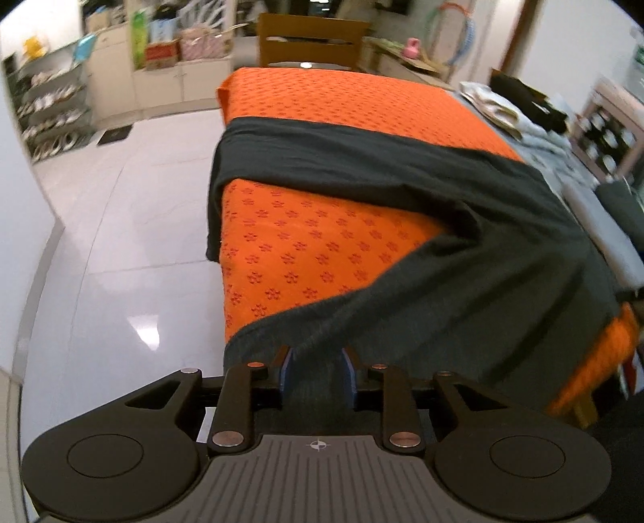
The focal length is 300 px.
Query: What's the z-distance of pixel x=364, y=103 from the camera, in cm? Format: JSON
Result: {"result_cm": 49.2}
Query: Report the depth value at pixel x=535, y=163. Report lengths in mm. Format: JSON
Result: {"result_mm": 510}
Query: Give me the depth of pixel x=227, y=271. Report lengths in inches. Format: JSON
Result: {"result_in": 9.7}
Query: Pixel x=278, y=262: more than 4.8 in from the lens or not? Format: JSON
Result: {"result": true}
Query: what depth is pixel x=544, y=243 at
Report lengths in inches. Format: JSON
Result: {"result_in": 12.3}
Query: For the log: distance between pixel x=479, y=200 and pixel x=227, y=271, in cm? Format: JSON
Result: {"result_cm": 30.6}
